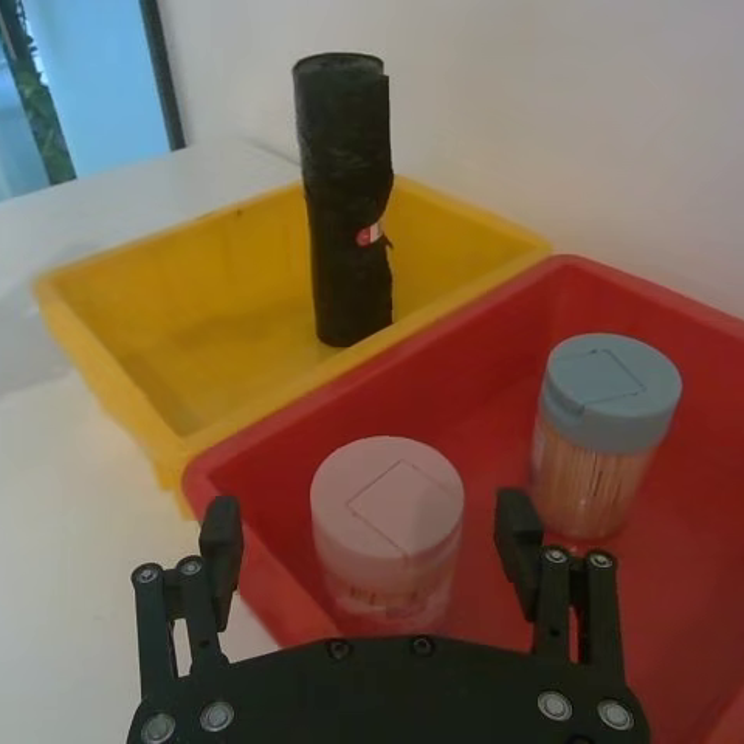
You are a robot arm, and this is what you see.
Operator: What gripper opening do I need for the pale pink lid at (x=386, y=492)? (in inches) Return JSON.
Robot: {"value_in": 1.8}
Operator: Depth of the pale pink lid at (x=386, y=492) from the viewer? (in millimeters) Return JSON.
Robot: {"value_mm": 199}
